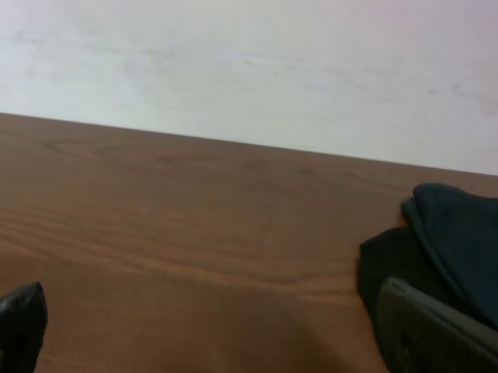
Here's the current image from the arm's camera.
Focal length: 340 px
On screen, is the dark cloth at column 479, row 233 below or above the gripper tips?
above

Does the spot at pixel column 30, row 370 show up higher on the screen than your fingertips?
no

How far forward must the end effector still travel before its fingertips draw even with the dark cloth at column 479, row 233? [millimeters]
225 mm

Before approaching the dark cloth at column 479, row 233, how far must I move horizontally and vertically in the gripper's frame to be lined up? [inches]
right by 11.1 in; down by 4.7 in

